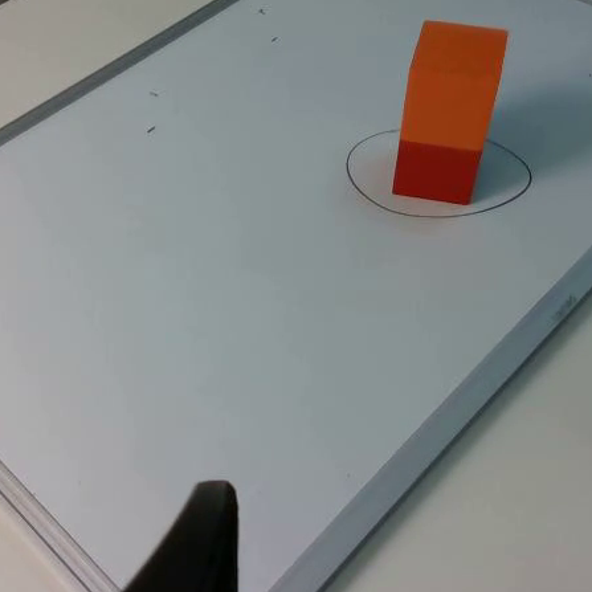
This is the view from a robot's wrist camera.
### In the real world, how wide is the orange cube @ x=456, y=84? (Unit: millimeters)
~51 mm.

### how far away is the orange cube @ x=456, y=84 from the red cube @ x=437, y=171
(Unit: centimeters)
~6.7 cm.

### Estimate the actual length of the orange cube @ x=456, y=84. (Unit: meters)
~0.108 m.

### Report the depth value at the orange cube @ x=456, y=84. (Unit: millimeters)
~453 mm.

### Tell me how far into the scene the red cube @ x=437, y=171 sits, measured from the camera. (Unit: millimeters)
~507 mm.

